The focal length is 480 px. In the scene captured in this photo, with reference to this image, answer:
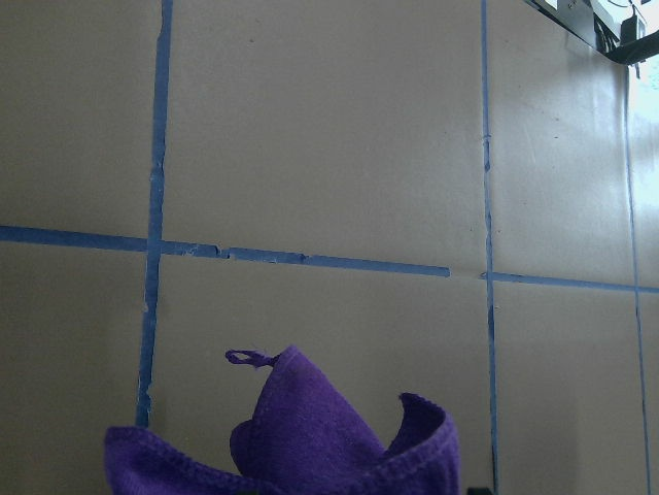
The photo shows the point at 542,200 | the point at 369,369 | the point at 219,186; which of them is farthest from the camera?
the point at 542,200

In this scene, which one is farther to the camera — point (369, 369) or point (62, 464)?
point (369, 369)

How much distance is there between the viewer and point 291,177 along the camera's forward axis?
1.389 ft

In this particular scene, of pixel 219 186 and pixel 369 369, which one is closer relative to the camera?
pixel 219 186

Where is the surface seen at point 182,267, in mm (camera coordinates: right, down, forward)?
(-110, 13, 358)

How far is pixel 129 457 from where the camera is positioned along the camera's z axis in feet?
0.713

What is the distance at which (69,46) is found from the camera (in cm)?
32.7

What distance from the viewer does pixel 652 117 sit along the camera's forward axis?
0.931 m

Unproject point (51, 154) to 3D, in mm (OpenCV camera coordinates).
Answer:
(-183, -63, 315)

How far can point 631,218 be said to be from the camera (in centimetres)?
82.9

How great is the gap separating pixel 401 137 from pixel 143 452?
39.5 centimetres

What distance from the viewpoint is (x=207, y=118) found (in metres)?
0.382

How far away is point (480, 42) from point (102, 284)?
1.754ft

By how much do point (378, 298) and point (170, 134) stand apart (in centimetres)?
24.0

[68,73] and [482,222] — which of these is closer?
[68,73]

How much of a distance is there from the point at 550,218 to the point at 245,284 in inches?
18.76

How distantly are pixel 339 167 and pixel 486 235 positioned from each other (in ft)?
0.748

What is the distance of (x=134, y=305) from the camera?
33.5cm

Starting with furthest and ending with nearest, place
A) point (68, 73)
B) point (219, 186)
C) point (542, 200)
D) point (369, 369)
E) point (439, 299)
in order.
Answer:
point (542, 200) > point (439, 299) > point (369, 369) > point (219, 186) > point (68, 73)

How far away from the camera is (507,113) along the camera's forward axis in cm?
63.1

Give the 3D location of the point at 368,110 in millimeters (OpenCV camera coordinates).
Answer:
(39, -141, 485)

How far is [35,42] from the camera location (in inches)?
12.41

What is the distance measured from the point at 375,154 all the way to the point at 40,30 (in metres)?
0.296
